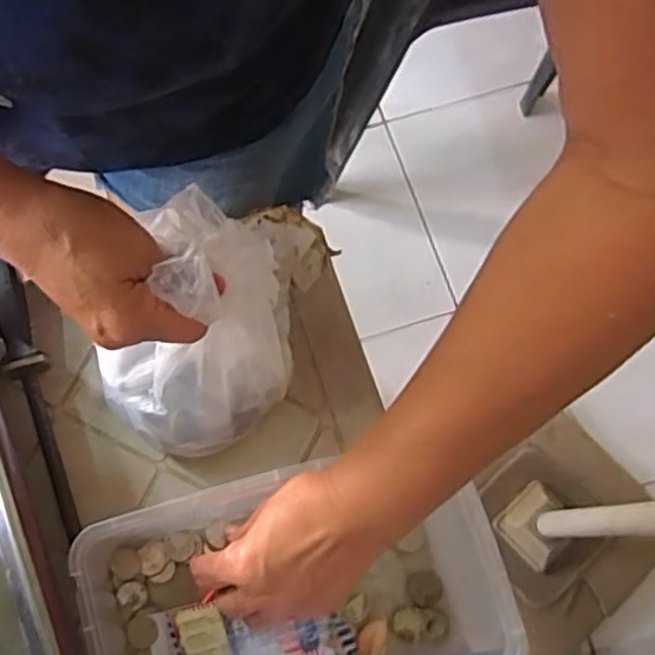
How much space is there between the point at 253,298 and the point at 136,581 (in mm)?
219

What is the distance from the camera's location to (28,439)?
0.46m

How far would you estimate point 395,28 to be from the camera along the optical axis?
1.02 metres

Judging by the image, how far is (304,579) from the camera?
0.41 metres

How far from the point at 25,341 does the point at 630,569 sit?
1086 mm

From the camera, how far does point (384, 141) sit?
1437mm

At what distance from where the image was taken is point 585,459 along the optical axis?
123.5 cm

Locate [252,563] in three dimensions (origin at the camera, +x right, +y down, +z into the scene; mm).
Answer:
(-45, 142, 400)

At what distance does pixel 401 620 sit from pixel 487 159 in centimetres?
110.3

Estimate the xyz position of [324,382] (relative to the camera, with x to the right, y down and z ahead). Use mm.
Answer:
(-6, 45, 538)

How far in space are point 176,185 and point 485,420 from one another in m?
0.33

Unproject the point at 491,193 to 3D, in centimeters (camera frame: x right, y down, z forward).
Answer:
(27.8, -23.0, 142.5)

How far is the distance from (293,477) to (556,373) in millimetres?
167

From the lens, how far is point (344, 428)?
1.736 feet

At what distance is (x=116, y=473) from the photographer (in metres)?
0.48

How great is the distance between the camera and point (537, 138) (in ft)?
4.83

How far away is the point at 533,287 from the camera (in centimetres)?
33.7
